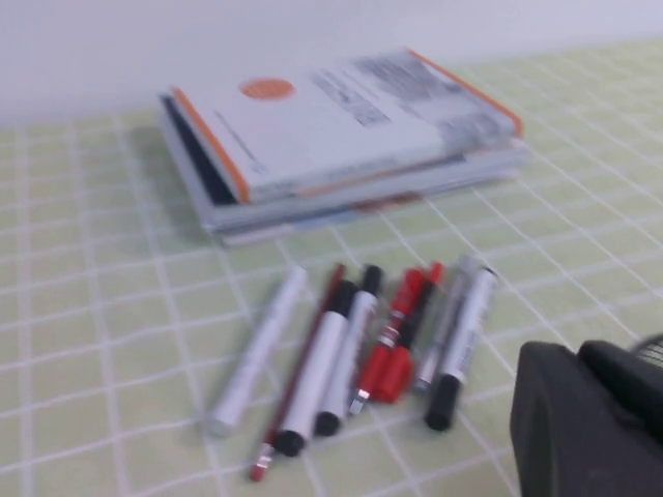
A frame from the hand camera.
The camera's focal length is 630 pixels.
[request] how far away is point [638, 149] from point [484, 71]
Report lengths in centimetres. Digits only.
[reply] 23.2
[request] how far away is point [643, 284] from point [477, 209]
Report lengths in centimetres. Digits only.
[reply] 14.2
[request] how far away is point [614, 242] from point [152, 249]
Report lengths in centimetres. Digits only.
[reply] 36.6
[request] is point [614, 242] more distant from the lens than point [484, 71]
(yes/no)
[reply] no
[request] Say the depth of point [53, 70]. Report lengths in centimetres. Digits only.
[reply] 65.1
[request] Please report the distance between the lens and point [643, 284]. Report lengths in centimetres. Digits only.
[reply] 46.3
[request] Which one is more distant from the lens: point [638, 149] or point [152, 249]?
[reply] point [638, 149]
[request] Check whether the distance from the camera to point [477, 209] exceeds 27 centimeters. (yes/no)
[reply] yes
